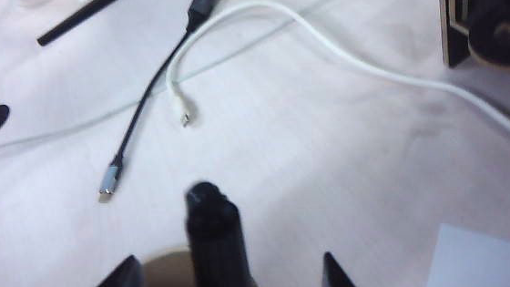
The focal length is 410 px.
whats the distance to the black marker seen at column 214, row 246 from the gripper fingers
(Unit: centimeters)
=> Roughly 1.4 cm.
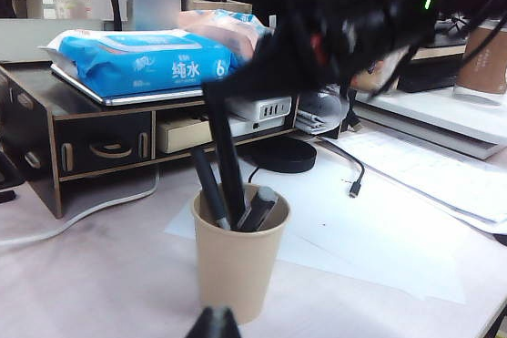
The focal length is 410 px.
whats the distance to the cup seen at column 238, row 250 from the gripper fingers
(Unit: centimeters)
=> Roughly 19.8 cm.
